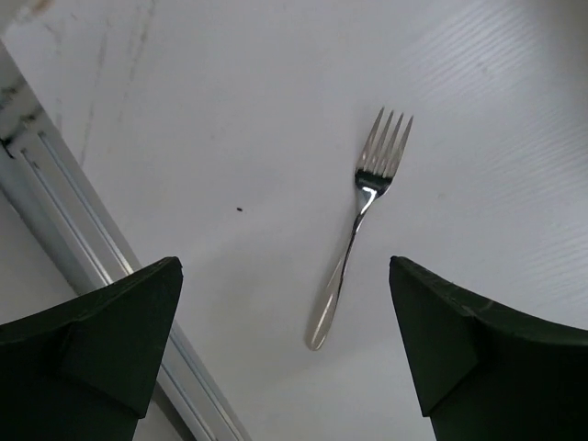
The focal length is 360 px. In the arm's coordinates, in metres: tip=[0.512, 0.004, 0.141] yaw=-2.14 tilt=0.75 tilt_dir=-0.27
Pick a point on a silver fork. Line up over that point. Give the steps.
Silver fork: pixel (360, 220)
Where the gripper would land: (333, 218)
Error right in the picture ≈ 0.020 m
Error up in the picture ≈ -0.001 m
Picture right, in the arm's axes = (cos(yaw), sin(yaw)) = (cos(-2.14), sin(-2.14)) = (-0.539, -0.842)
Picture up, in the arm's axes = (-sin(yaw), cos(yaw)) = (0.842, -0.539)
Move = error right * picture right + error up * picture up = 0.020 * (-0.539, -0.842) + (-0.001) * (0.842, -0.539) = (-0.012, -0.016) m
Target = tip + move = (0.512, 0.004) + (-0.012, -0.016) = (0.500, -0.012) m
Length of the move = sqrt((-0.012)^2 + (-0.016)^2) = 0.02000 m
Lined up already (within 0.02 m)? 0.02000 >= 0.02, so no
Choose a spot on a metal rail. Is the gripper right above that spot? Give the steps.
Metal rail: pixel (64, 220)
Where the gripper would land: (333, 218)
Error right in the picture ≈ -0.268 m
Error up in the picture ≈ -0.014 m
Picture right, in the arm's axes = (cos(yaw), sin(yaw)) = (cos(-2.14), sin(-2.14)) = (-0.539, -0.842)
Picture up, in the arm's axes = (-sin(yaw), cos(yaw)) = (0.842, -0.539)
Move = error right * picture right + error up * picture up = -0.268 * (-0.539, -0.842) + (-0.014) * (0.842, -0.539) = (0.133, 0.233) m
Target = tip + move = (0.512, 0.004) + (0.133, 0.233) = (0.645, 0.237) m
Length of the move = sqrt(0.133^2 + 0.233^2) = 0.268 m
Lined up (within 0.02 m)? 0.268 >= 0.02, so no
